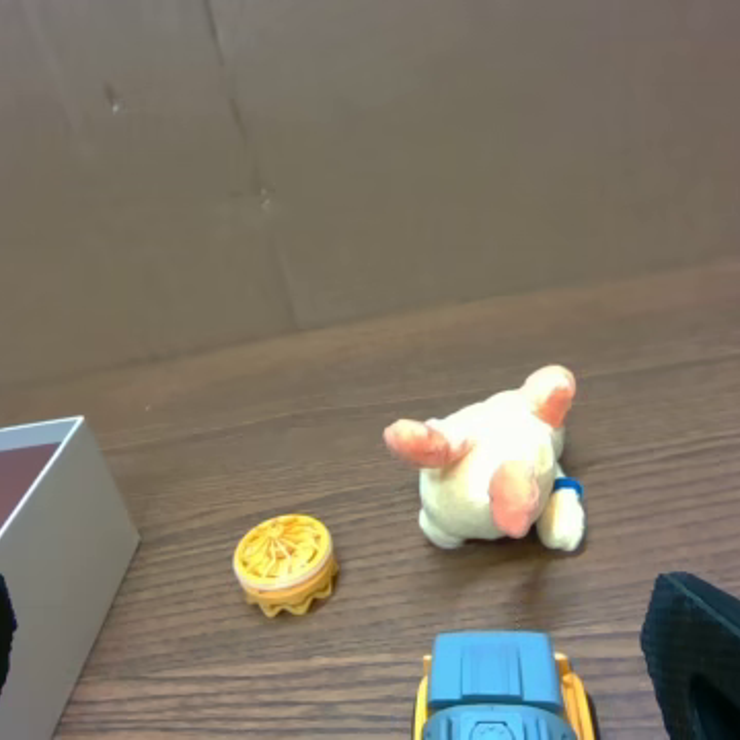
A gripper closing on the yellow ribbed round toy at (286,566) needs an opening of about 4.8 centimeters.
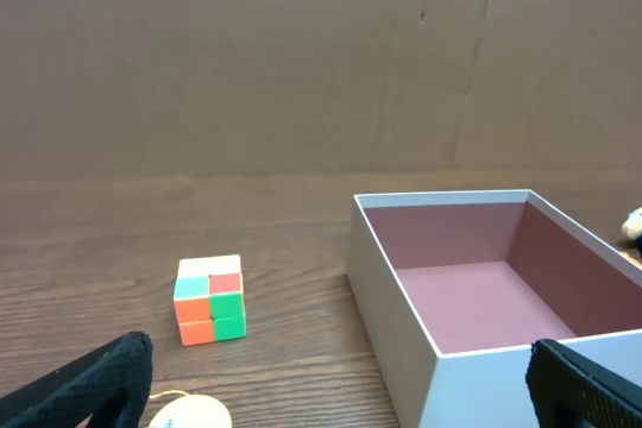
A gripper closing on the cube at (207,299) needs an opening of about 4.9 centimeters.
